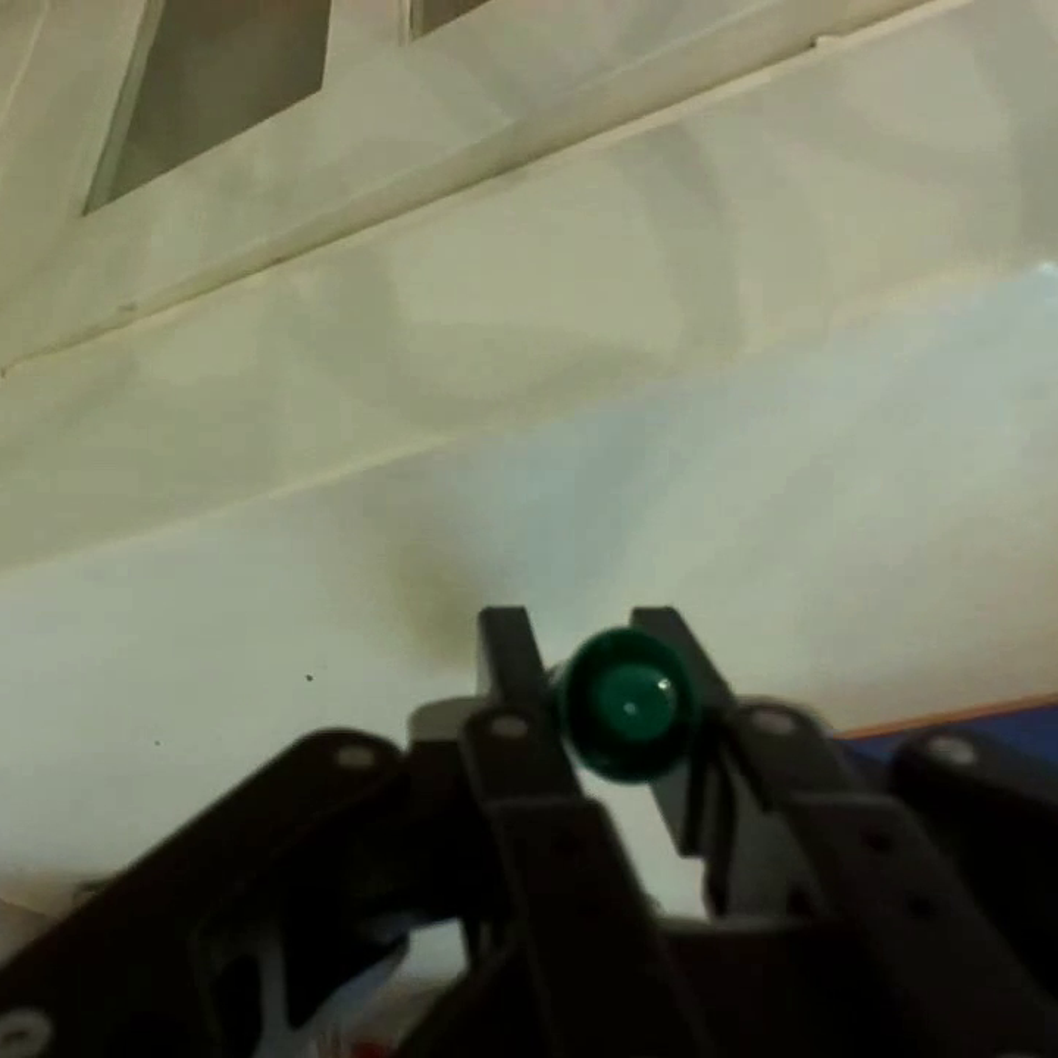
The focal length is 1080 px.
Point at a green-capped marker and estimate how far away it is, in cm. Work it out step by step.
Pixel: (625, 685)
Edge pixels: (593, 638), (661, 773)
Apparent span = sqrt((661 - 593)^2 + (773 - 638)^2) = 151 px
True span ≈ 2.0 cm
Depth = focal length * true span / apparent span = 1080 * 2.0 / 151 = 14.3 cm
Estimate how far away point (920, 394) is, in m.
0.169
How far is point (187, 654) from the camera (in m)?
0.241
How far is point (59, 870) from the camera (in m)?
0.361
